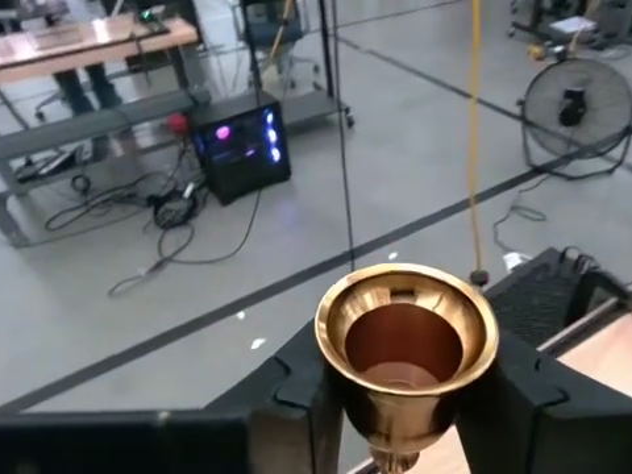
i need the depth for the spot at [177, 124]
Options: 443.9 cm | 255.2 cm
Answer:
255.2 cm
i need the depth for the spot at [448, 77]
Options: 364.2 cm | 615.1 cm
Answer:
364.2 cm
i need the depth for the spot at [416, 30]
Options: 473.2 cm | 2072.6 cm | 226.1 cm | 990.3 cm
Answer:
473.2 cm
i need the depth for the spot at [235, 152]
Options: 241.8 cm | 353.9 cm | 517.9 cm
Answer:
241.8 cm
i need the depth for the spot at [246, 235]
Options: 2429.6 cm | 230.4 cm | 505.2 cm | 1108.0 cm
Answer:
230.4 cm
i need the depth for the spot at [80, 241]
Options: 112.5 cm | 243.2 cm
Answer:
243.2 cm
